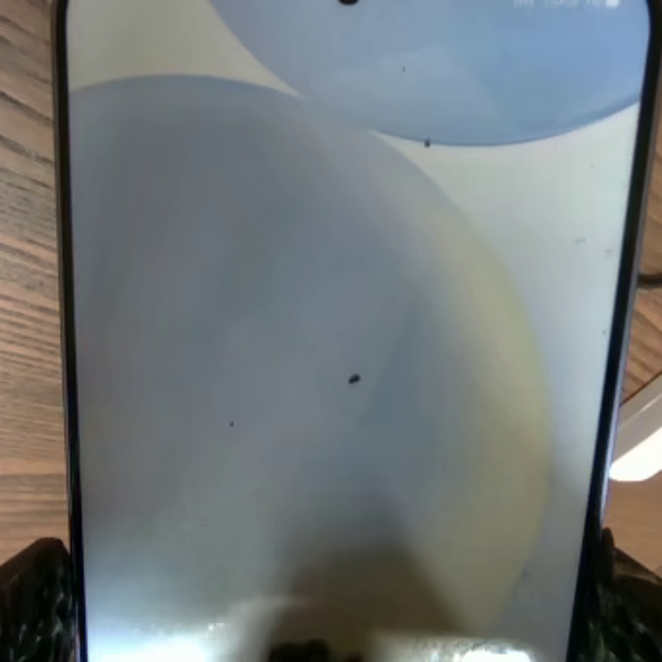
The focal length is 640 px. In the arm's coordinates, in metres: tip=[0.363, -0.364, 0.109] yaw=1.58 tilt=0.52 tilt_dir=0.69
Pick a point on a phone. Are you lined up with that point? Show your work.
Phone: at (351, 166)
Where the gripper would land: (332, 575)
Gap right in the image ≈ 0.011 m
Gap up in the image ≈ 0.052 m
Image right, in the arm's axes = (cos(yaw), sin(yaw)) = (cos(1.58), sin(1.58)) = (-0.009, 1.000)
Image up, in the arm's axes = (-sin(yaw), cos(yaw)) = (-1.000, -0.009)
Move = gap right × image right + gap up × image up = 0.011 × (-0.009, 1.000) + 0.052 × (-1.000, -0.009) = (-0.052, 0.011) m
New position = tip + move = (0.363, -0.364) + (-0.052, 0.011) = (0.311, -0.353) m
Length of the move = √((-0.052)² + 0.011²) = 0.053 m
Lined up (within 0.02 m)? 0.053 ≥ 0.02, so no
